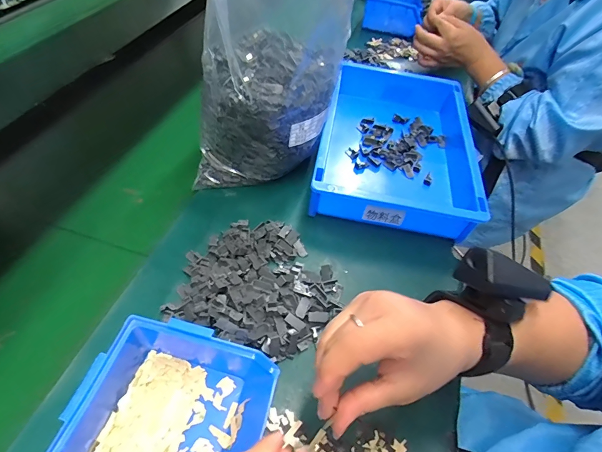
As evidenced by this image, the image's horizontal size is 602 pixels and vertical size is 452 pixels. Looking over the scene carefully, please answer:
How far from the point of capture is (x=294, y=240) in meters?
0.431

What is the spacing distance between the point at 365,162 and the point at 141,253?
32.9 cm

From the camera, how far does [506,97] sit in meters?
0.633

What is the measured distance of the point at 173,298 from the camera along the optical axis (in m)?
0.383

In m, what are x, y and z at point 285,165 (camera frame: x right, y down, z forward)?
(-0.021, -0.080, 0.469)

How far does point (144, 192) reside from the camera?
48.9cm

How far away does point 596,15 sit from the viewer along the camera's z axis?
1.613ft

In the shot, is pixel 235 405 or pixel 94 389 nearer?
pixel 94 389

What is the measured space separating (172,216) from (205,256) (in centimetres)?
8.6

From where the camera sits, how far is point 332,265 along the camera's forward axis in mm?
427

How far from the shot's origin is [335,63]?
1.497 feet

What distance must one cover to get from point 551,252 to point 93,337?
1.683 m

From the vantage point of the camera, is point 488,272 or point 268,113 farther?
point 268,113

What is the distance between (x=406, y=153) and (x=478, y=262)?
1.055ft

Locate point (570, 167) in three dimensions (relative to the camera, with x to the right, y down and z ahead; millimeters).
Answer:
(524, -115, 693)

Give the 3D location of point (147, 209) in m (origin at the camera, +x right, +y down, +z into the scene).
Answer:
(-0.200, -0.022, 0.464)

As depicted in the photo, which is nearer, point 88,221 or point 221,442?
point 221,442

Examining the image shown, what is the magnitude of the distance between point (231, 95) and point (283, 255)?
188mm

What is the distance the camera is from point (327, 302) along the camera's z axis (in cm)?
39.3

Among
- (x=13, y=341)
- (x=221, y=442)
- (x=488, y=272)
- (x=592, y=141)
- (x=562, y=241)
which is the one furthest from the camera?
(x=562, y=241)

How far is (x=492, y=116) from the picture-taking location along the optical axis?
2.040ft

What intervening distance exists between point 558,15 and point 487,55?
0.110 metres

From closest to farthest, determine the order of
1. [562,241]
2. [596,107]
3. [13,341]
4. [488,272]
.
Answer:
[488,272], [13,341], [596,107], [562,241]
